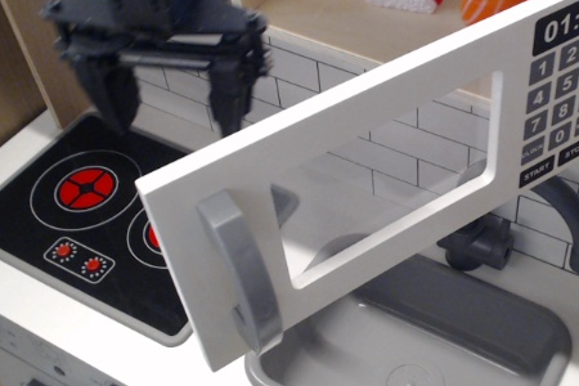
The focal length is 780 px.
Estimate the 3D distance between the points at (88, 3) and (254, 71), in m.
0.08
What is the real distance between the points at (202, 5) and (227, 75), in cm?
3.5
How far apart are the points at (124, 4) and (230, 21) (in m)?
0.04
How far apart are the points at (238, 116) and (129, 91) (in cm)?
6.5
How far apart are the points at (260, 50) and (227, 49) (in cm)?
1.5
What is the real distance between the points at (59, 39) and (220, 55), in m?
0.08
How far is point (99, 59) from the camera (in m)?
0.36
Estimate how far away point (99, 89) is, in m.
0.37
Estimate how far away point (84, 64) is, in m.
0.36
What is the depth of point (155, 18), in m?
0.34
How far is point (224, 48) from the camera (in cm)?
35.5
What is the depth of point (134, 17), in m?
0.34
